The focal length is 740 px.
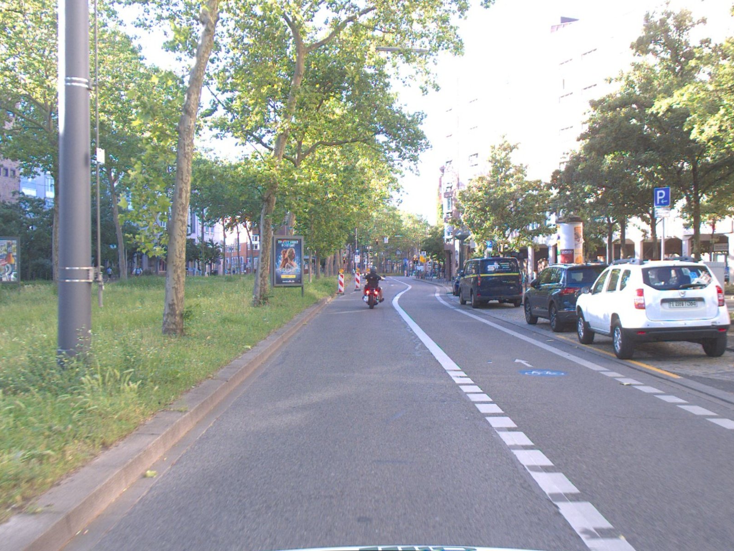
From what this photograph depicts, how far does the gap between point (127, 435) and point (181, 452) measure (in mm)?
448

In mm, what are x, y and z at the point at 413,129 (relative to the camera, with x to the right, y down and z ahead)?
(2040, -6157, 32770)

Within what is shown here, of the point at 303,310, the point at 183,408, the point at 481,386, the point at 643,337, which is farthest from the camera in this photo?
the point at 303,310

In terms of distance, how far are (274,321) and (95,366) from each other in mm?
8932

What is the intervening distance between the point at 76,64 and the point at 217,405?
398cm

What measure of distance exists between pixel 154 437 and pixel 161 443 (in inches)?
3.3

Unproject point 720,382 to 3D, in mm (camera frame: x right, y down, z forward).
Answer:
(4716, 1356, 9815)

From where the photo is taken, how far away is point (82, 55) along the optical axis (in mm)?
8421

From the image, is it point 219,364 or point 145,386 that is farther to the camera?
point 219,364

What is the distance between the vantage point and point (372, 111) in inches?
1293

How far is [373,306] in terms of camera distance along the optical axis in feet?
91.7

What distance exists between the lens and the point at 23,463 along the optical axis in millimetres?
4714

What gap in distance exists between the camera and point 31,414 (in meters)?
6.29

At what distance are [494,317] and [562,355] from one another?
10.2 meters

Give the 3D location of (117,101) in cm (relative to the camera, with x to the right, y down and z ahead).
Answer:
(-1311, -870, 3906)

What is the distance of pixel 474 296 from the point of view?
1184 inches

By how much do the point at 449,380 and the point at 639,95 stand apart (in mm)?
12334

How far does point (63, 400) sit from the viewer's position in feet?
22.2

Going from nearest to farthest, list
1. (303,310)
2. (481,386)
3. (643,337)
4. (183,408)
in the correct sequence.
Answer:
(183,408) → (481,386) → (643,337) → (303,310)

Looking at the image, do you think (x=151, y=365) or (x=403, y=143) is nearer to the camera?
(x=151, y=365)

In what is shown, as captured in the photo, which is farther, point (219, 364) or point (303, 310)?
point (303, 310)

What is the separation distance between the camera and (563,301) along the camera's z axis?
18.1 meters

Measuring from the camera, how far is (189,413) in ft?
23.2
